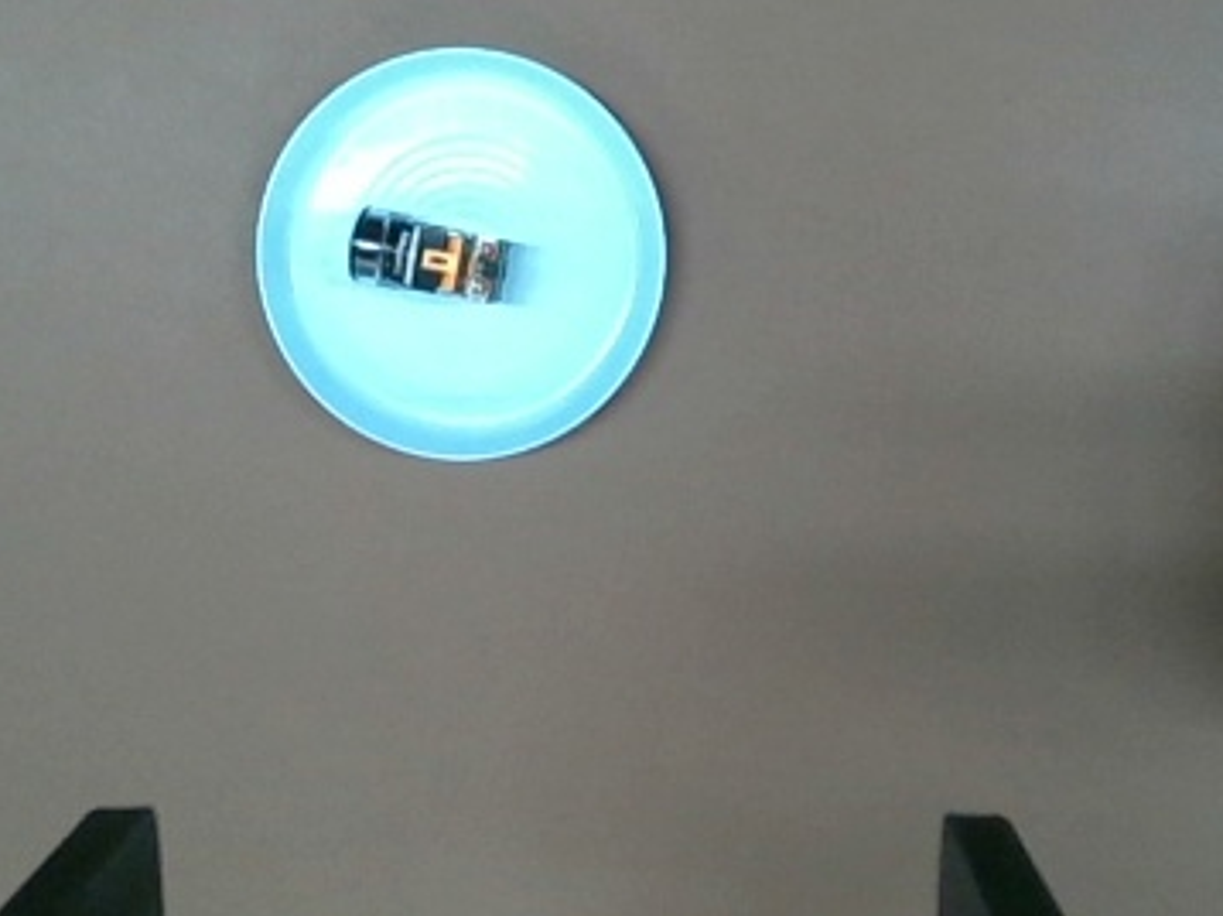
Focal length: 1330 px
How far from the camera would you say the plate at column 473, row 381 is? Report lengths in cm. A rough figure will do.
62 centimeters

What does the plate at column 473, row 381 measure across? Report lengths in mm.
187 millimeters

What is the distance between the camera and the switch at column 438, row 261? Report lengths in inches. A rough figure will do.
23 inches

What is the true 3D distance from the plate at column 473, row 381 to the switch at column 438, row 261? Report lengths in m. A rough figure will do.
0.06 meters

